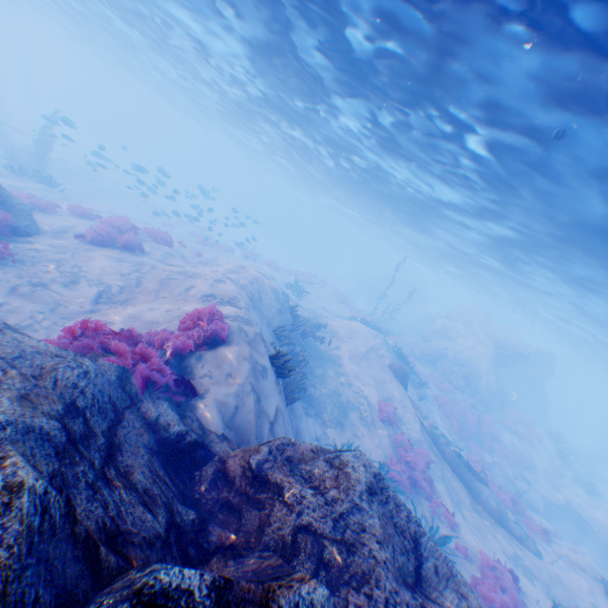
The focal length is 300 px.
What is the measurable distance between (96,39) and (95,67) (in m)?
38.8

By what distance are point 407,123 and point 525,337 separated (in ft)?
243

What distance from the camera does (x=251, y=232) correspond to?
244ft

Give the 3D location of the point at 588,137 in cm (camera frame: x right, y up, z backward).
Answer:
(793, 464, -847)

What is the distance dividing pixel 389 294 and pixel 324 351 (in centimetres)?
3653

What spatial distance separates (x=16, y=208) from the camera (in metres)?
12.4

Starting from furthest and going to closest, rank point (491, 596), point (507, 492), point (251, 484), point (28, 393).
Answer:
point (507, 492) → point (491, 596) → point (251, 484) → point (28, 393)

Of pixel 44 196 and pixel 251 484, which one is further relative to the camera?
pixel 44 196

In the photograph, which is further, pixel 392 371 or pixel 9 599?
pixel 392 371

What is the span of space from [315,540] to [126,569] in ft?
7.29

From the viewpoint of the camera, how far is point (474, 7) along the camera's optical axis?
22.8ft

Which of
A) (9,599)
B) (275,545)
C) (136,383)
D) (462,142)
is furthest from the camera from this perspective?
(462,142)

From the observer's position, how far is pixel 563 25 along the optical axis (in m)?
6.25

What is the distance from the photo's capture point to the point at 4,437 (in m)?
2.45

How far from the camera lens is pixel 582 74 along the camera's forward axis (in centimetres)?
696

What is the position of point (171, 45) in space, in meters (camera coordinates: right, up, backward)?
(-9.46, 18.48, -21.70)

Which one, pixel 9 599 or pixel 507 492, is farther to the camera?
pixel 507 492

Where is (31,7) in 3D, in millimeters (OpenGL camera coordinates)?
(-35757, 39001, -39938)

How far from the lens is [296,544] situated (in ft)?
12.2

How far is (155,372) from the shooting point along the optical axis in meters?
5.45

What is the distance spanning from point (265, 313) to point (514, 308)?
1594 inches

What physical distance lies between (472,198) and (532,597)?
1709cm

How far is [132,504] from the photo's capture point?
126 inches
